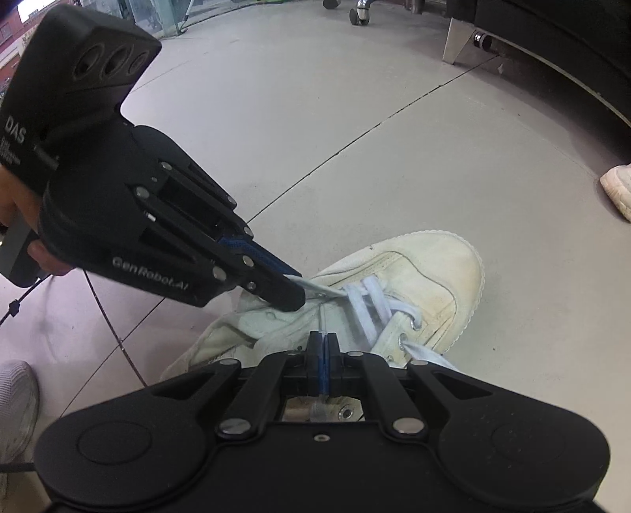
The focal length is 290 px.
Prompt: How do pixel <490, 294> and pixel <244, 28> compare, which is closer to the camera?
Response: Pixel <490, 294>

Prompt: How do pixel <79, 307> and pixel <223, 105> compare, which is closer to the camera?
Response: Pixel <79, 307>

Prompt: How do pixel <251, 81> and pixel <480, 337> compare, which is closer to the camera?
Response: Pixel <480, 337>

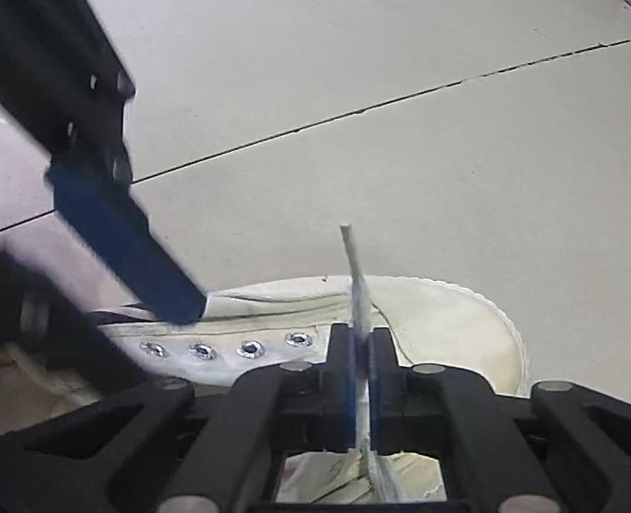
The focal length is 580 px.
Prompt: How do pixel <284, 431> and pixel <148, 442> compare, which is closer to the camera?
Response: Pixel <148, 442>

Prompt: How do pixel <68, 101> and pixel <490, 296> compare, which is closer to the camera?
Response: Pixel <68, 101>

Prompt: How do pixel <19, 50> and pixel <313, 161> compare, which is closer to the camera?
Response: Pixel <19, 50>

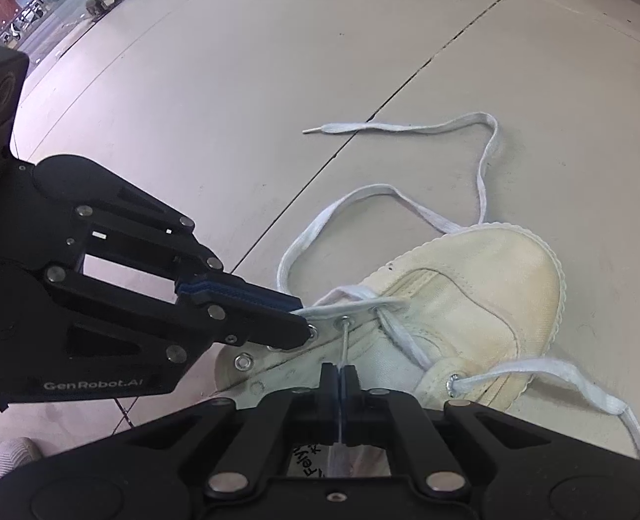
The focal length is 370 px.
Prompt: How do pixel <572, 232> and pixel <126, 280> compare, which is closer to the camera?
Response: Pixel <572, 232>

Prompt: How do pixel <575, 152> and pixel <469, 274> compare, which is closer to the camera?
Response: Pixel <469, 274>

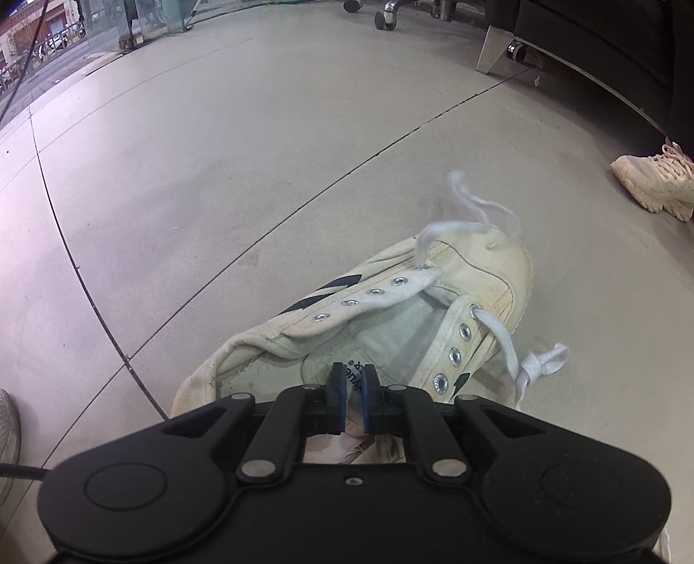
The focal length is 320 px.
Prompt: How do pixel <504, 389> and pixel <604, 178> compare, which is closer to the camera?
Response: Pixel <504, 389>

Prompt: How do pixel <485, 250> and pixel <205, 90> compare, which is closer to the camera?
Response: Pixel <485, 250>

